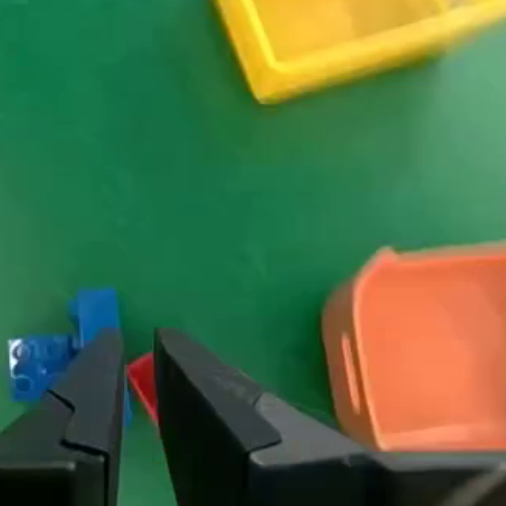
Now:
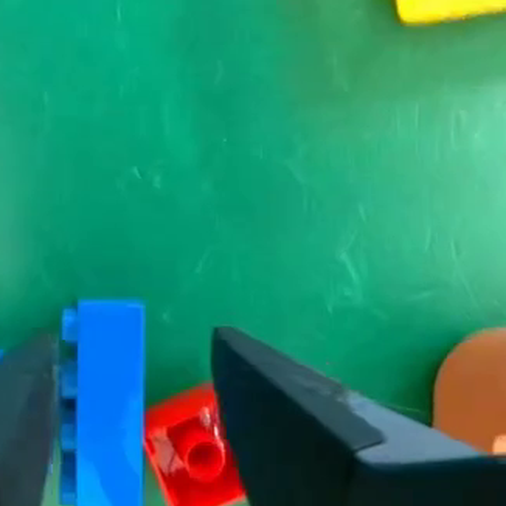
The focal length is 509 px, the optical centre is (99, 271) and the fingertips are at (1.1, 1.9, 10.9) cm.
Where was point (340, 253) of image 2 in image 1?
[244, 246]
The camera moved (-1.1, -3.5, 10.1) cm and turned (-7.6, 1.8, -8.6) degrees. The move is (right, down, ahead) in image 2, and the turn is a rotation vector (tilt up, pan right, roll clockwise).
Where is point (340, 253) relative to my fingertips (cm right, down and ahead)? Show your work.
Same point in image 1: (244, 246)
Lens distortion: small
With the camera's turn undone = (244, 246) rotated by (7.6, -1.8, 8.6) degrees = (236, 199)
Shift in x = 236 − 340 = -104 px
Pixels from centre = 236 − 99 = 137 px
Depth = (focal length × move right − pixels from centre × move ahead) ÷ shift = (509 × (-1.1) − 137 × 10.1) ÷ (-104) = (-559.9 − 1383.7) ÷ (-104) = -1943.6 ÷ (-104) = 18.7 cm
Right of the camera = (x − centre x) × depth ÷ focal length = (340 − 99) × 18.7 ÷ 509 = 8.9 cm
Down from the camera = (y − centre y) × depth ÷ focal length = (253 − 271) × 18.7 ÷ 509 = -0.7 cm
From the fingertips = (right, down, depth) − fingertips = (8.9, -0.7, 18.7) − (1.1, 1.9, 10.9) = (7.8, -2.6, 7.8) cm
Would closing now pinch that exact spot? no
